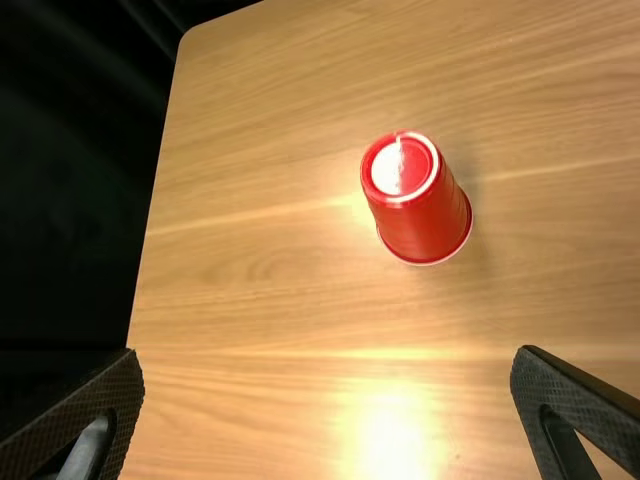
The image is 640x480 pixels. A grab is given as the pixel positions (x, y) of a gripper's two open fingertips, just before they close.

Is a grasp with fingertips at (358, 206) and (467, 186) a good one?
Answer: Yes

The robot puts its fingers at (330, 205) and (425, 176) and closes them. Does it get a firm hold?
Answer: No

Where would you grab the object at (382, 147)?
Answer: [[362, 217], [464, 171]]

